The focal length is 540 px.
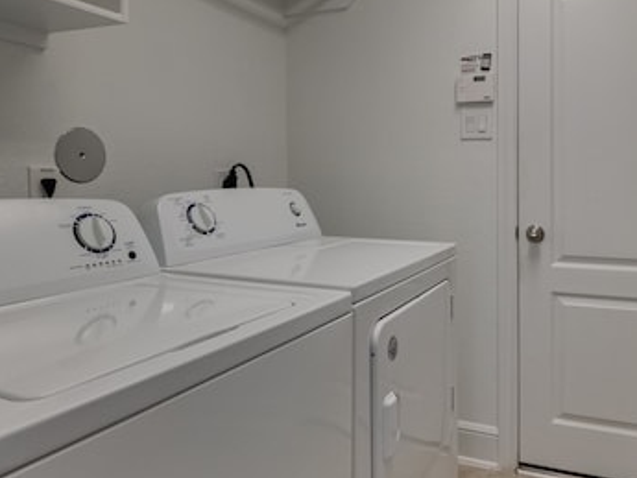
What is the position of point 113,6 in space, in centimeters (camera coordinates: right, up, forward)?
(-47, 54, 132)

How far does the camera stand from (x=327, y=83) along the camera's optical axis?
234 centimetres

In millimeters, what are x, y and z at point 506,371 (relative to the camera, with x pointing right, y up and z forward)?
(738, -516, 2050)

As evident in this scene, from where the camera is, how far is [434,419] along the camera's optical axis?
1525 millimetres

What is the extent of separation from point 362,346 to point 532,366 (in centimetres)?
120

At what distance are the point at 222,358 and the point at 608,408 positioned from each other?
170cm

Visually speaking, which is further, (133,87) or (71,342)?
(133,87)

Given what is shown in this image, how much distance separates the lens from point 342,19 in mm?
2276

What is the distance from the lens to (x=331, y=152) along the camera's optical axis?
235 cm

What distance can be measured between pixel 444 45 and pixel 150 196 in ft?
4.04

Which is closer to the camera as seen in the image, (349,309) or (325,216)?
(349,309)

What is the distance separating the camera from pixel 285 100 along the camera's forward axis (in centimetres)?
245

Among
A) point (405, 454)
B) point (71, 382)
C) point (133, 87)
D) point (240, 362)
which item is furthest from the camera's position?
point (133, 87)

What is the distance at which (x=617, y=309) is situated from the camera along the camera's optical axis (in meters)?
1.85

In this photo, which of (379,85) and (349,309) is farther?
(379,85)

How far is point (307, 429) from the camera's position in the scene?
94cm

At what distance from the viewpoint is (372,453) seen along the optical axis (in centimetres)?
117

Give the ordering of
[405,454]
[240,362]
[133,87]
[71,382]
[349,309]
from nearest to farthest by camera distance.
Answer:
[71,382] → [240,362] → [349,309] → [405,454] → [133,87]

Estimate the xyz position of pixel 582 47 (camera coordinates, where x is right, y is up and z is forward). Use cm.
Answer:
(96, 70, 183)

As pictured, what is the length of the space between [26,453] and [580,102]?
1914mm

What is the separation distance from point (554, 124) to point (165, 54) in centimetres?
139

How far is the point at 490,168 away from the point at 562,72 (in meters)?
0.44

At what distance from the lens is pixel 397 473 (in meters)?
1.29
